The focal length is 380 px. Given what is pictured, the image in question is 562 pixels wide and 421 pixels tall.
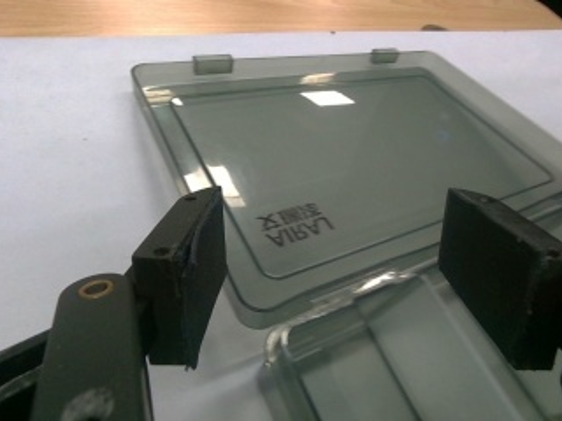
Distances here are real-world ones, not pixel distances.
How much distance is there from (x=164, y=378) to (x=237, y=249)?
51mm

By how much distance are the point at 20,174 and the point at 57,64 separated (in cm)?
6.7

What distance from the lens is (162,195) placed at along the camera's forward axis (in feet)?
0.512

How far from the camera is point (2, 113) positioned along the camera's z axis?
160mm

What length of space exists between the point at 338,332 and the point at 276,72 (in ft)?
0.496

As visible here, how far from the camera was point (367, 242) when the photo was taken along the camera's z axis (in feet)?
0.543

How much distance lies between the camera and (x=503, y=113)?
25.9 cm

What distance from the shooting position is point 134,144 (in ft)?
0.548

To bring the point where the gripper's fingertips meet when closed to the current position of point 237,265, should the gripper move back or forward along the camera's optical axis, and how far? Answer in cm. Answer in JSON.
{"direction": "forward", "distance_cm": 3.2}

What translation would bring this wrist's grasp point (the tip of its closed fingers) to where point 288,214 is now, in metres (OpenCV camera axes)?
(-0.011, 0.000, 0.054)

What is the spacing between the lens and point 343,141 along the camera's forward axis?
20.2cm

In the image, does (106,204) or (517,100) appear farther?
(517,100)

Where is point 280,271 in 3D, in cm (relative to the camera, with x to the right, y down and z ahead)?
(0.0, 2.3, 14.8)

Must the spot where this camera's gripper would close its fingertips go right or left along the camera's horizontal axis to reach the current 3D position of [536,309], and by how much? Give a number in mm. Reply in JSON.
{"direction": "right", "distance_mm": 27}

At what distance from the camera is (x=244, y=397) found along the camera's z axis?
0.121m

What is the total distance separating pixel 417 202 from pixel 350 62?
11.3 centimetres

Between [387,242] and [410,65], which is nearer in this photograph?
[387,242]

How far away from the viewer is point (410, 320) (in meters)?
0.123

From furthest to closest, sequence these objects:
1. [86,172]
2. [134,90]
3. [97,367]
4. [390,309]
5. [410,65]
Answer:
1. [410,65]
2. [134,90]
3. [86,172]
4. [390,309]
5. [97,367]

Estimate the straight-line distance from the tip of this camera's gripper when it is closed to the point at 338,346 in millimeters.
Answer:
55

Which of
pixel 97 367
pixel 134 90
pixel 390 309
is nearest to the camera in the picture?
pixel 97 367

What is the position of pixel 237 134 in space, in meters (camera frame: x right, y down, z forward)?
(-0.021, -0.037, 0.186)

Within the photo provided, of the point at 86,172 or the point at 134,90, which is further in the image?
the point at 134,90

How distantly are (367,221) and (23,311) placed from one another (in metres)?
0.133

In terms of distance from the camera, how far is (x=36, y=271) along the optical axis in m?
0.128

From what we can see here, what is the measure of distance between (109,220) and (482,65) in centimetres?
29.4

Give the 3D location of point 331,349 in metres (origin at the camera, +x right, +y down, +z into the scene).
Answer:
(0.018, 0.050, 0.136)
